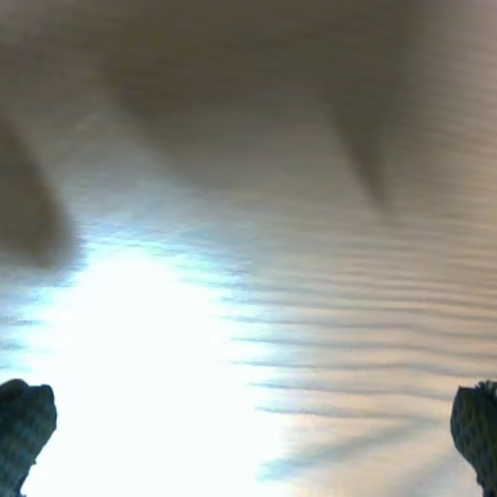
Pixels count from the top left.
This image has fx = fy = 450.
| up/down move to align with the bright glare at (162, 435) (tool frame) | 0.046 metres down |
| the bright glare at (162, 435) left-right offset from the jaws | 0.029 metres left |
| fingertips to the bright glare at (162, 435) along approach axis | 0.033 metres |
